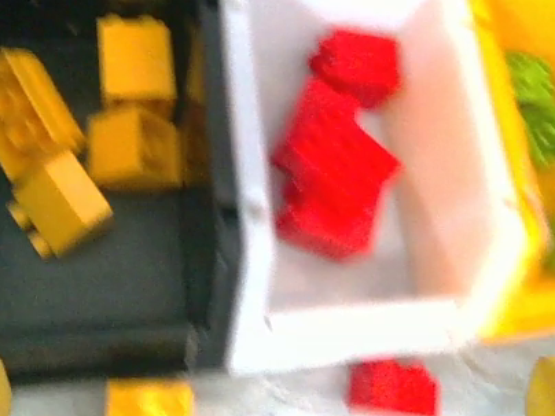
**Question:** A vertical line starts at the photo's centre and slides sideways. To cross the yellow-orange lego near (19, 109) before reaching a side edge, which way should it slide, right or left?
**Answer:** Left

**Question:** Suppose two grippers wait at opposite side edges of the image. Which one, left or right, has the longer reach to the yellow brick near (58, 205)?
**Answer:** Right

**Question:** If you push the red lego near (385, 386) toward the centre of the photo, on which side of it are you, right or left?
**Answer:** Right

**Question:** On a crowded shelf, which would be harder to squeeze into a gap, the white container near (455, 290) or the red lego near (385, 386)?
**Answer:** The white container

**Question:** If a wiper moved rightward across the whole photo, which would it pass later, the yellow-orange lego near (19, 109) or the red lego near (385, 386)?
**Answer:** The red lego

